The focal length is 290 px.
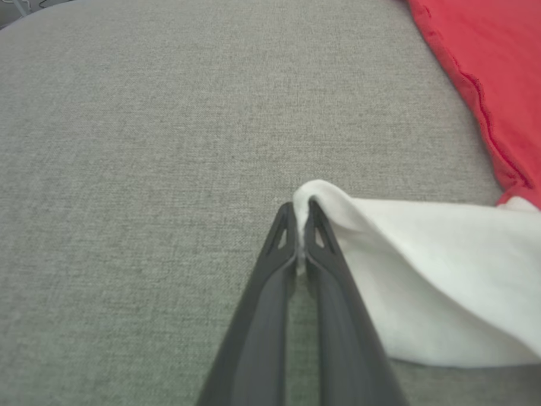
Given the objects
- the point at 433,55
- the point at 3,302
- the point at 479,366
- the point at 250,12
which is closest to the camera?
the point at 479,366

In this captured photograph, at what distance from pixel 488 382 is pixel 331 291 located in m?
0.068

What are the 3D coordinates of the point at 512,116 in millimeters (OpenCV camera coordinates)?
(124, -44, 136)

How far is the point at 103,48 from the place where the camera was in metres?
0.211

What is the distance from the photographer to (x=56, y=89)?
0.607ft

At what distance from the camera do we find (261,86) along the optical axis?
168 mm

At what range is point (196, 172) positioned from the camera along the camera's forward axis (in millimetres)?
137

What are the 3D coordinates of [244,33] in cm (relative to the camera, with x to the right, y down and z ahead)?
(-1.9, -12.3, 20.6)

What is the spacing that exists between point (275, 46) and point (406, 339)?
0.610 feet

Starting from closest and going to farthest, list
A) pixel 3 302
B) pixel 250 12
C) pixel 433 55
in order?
pixel 3 302
pixel 433 55
pixel 250 12

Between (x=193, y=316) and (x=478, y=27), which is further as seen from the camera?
(x=478, y=27)

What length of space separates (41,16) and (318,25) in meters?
0.282

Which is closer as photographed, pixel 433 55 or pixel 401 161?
pixel 401 161

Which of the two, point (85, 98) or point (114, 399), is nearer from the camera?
point (114, 399)

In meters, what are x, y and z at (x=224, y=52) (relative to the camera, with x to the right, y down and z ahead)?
(-0.031, -0.101, 0.192)

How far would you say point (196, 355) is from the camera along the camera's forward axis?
0.325 feet

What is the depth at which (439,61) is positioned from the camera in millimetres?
170

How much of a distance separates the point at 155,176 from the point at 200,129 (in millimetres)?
34

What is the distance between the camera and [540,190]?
0.367 feet

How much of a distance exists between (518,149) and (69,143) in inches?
8.78

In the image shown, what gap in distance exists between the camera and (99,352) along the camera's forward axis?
0.102m

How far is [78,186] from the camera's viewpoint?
0.139m

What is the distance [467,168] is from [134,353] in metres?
0.154
